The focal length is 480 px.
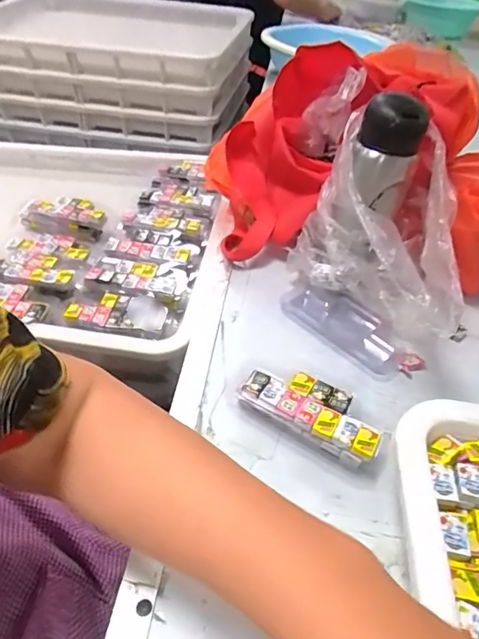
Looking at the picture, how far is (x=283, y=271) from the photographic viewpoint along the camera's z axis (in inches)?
22.77

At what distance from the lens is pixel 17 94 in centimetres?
107.1

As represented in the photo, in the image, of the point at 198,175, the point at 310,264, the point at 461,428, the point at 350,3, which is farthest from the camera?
the point at 350,3

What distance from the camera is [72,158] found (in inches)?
35.20

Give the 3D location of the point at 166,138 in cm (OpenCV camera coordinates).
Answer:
(-16.4, -40.6, 106.9)

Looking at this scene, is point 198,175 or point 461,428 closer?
point 461,428

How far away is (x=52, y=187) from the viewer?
2.904ft

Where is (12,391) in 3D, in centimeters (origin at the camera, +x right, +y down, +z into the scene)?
(-11.3, 3.6, 23.7)

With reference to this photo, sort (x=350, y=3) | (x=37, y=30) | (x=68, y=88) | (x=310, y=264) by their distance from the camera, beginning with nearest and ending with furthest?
(x=310, y=264)
(x=68, y=88)
(x=37, y=30)
(x=350, y=3)

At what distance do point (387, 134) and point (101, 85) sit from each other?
0.793 meters

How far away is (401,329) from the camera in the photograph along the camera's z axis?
508 mm

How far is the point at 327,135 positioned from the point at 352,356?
0.282 m

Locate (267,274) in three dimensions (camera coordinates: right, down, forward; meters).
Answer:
(0.034, -0.054, 0.571)

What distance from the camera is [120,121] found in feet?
3.504

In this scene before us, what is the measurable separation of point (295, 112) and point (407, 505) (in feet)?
1.511

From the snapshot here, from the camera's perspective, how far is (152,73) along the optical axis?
0.972 metres

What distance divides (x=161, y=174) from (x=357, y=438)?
610mm

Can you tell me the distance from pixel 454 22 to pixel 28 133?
1173mm

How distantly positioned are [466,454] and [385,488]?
0.070 m

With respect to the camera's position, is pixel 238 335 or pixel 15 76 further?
pixel 15 76

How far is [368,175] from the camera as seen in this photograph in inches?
18.89

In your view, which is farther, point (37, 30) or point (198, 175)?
point (37, 30)

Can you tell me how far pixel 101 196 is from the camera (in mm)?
871
